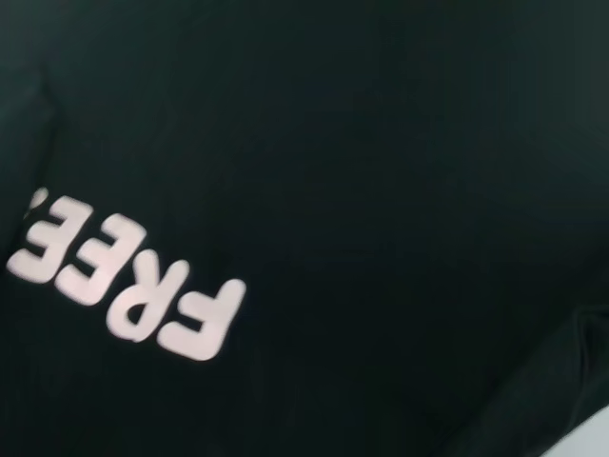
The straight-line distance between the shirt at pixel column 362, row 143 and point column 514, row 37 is 4.2in.
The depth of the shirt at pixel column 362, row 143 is 13.0in.
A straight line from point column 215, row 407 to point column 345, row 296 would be 3.3in long.
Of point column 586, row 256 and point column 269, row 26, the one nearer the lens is point column 586, row 256.
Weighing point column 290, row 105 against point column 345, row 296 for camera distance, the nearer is point column 345, row 296.
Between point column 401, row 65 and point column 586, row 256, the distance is 6.0in.
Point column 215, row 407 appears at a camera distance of 11.0in.
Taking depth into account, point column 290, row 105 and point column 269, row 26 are 2.7in apart.
